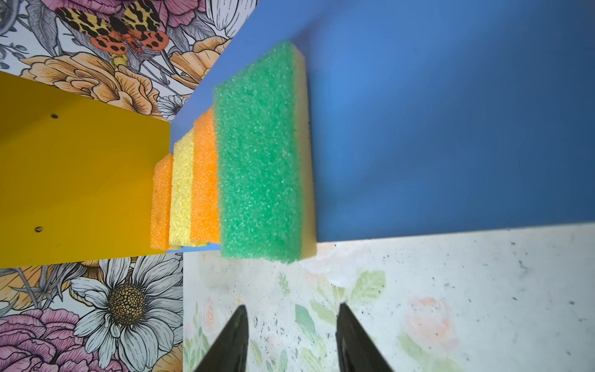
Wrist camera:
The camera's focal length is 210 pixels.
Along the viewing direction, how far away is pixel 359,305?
~0.247 meters
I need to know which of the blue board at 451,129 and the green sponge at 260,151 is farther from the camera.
the green sponge
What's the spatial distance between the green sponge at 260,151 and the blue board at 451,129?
~0.093 meters
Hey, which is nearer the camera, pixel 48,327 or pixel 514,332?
pixel 514,332
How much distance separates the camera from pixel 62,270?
~0.502 meters
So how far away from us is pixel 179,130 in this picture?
~0.314 meters
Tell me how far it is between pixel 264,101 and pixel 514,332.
~0.244 meters
